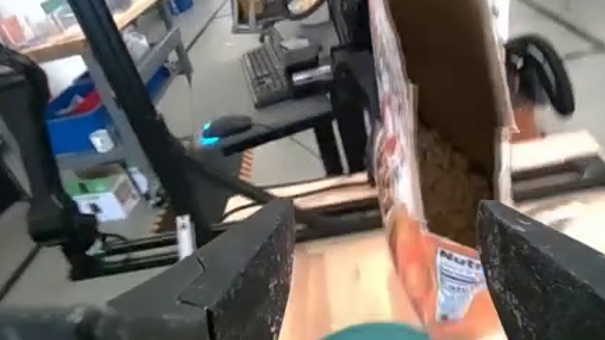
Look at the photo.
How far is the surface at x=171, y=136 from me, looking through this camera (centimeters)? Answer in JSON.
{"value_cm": 75.6}

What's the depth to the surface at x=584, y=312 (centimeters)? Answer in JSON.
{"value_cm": 6.3}

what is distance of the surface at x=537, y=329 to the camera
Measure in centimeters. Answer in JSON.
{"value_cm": 7.7}

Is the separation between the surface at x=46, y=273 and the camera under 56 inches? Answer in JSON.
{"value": false}

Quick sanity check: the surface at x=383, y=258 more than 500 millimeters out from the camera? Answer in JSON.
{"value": true}

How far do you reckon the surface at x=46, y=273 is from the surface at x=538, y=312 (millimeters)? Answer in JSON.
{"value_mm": 2894}

